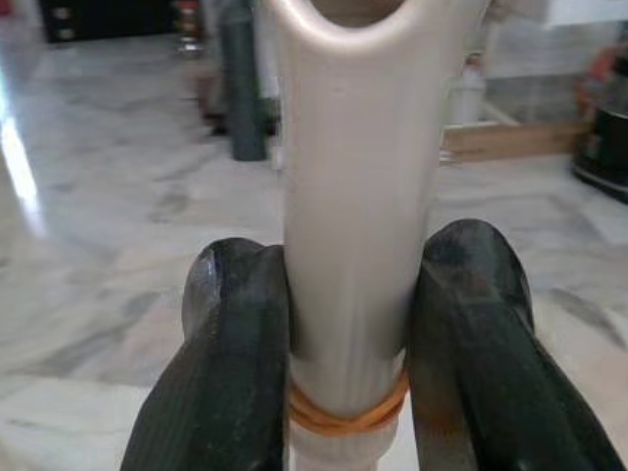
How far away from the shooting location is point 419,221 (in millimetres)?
82

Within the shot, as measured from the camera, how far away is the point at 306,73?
0.223 feet

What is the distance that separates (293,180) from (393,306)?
25 millimetres

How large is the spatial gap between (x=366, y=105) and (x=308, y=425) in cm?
5.9

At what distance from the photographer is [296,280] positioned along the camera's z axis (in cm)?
8.8

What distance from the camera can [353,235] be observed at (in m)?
0.078

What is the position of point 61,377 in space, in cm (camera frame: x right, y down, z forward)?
(-49.0, 27.7, 114.0)

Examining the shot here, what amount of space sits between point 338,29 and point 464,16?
0.049 feet

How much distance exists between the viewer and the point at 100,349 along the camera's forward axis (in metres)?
1.208

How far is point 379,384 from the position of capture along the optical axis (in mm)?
98

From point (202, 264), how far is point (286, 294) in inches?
1.42

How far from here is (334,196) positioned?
2.97 inches

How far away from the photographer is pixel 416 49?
0.064m

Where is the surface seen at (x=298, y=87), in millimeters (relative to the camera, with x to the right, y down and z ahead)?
(-2, -17, 70)

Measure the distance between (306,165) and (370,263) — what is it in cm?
1.6

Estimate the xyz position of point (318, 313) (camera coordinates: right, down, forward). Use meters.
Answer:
(0.001, 0.012, 0.088)

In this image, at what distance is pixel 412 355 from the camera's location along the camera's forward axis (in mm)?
93
